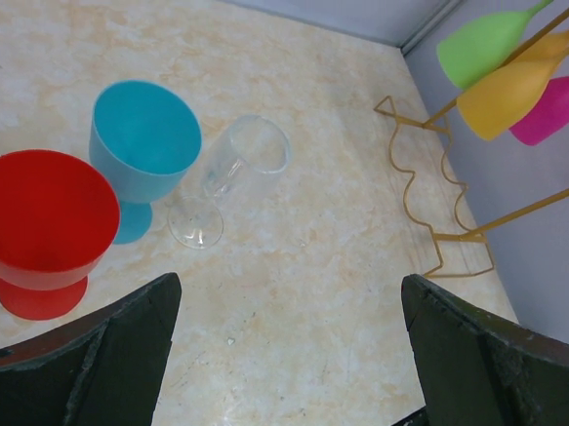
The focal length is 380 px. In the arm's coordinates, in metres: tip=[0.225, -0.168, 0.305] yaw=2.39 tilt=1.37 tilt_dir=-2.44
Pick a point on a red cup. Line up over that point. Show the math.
Red cup: at (44, 209)
Spot straight below the gripper: (148, 370)
Gap right in the picture: about -0.112 m
Gap up in the picture: about 0.090 m
Picture right, in the arm's axes = (cos(yaw), sin(yaw)) = (cos(2.39), sin(2.39)) = (-0.731, 0.683)
Picture up, in the arm's axes = (-sin(yaw), cos(yaw)) = (-0.683, -0.731)
Move = gap right * picture right + gap up * picture up = -0.112 * (-0.731, 0.683) + 0.090 * (-0.683, -0.731) = (0.020, -0.142) m
Target = tip + move = (0.225, -0.168) + (0.020, -0.142) = (0.245, -0.310) m
Length of the move = sqrt(0.020^2 + (-0.142)^2) = 0.143 m
Already lined up (within 0.02 m)? 0.143 >= 0.02, so no
